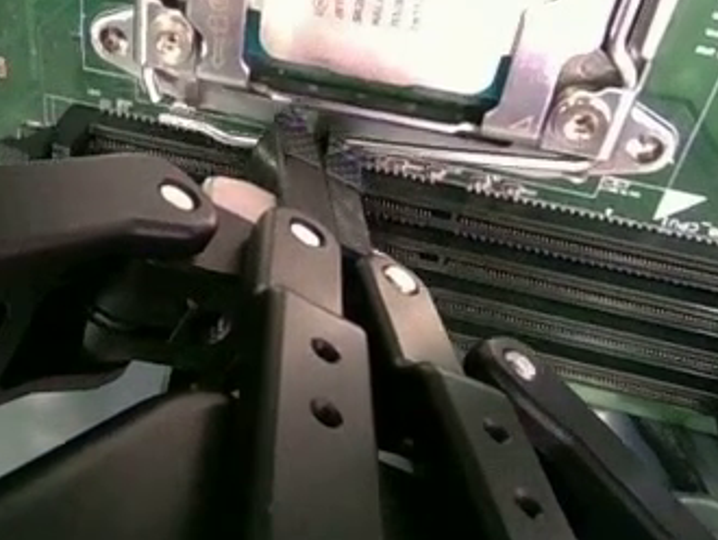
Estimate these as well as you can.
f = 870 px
Between point column 412, row 40 and point column 562, row 249, the lens is nearest to point column 412, row 40.
Depth-wise, of point column 560, row 334 and point column 286, row 316, the nearer is point column 286, row 316.
The estimated distance from point column 286, row 316 to point column 503, row 364 is 4.0 centimeters.
